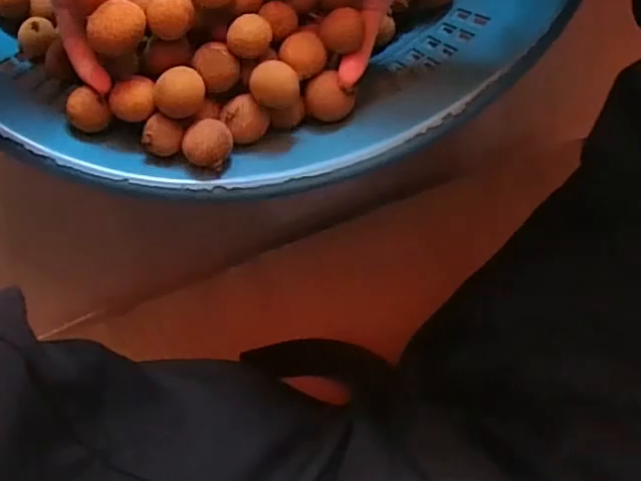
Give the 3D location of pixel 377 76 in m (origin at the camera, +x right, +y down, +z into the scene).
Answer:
(0.029, -0.088, 0.320)

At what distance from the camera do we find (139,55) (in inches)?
10.37

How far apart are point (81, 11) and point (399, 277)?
0.879 ft

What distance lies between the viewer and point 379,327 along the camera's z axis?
41.8 cm

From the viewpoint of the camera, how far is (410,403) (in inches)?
14.40

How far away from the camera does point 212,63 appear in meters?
0.262

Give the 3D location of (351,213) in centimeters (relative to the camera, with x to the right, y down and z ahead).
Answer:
(2.1, -1.8, 41.2)

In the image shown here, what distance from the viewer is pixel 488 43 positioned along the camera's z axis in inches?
10.92

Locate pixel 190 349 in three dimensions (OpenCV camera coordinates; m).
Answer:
(-0.094, 0.077, 0.427)

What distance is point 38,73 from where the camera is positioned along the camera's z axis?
286mm

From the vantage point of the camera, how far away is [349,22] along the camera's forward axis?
268mm

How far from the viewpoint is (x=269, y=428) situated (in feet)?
0.935

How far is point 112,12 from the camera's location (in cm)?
23.5
